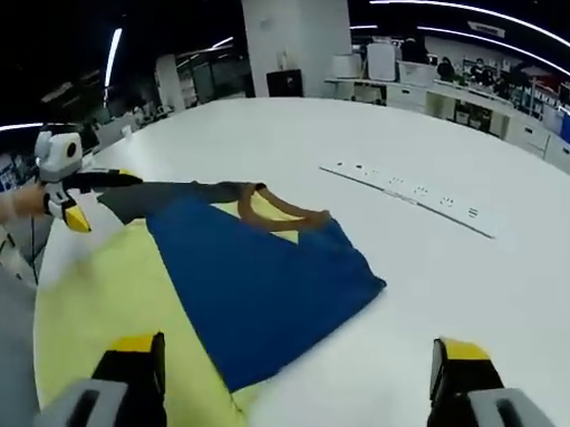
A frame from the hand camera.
Tell me the distance from the viewpoint to the spot at [351, 57]. Report lengths in m. Tell me briefly.
About 2.008 meters.
What's the depth to the spot at [316, 34]? Report lengths in m. Tell me briefly.
Around 2.213 meters.
Tell me: the spot at [329, 374] or the grey sleeve at [165, 197], which is nearer the camera? Tell me briefly.
Looks like the spot at [329, 374].
Would you say the long white strip at [405, 197] sits under 0.6 meters away from the camera? (Y/N)
Y.
